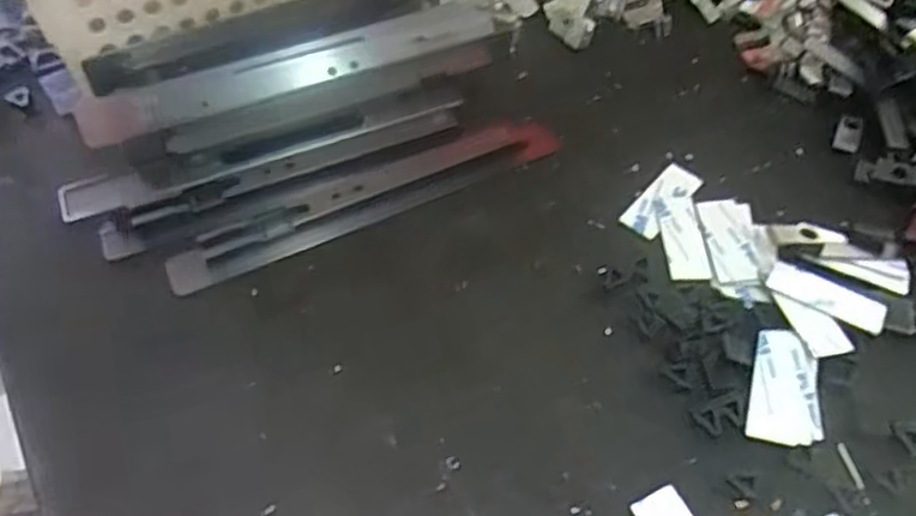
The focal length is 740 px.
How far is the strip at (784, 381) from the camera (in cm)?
31.9
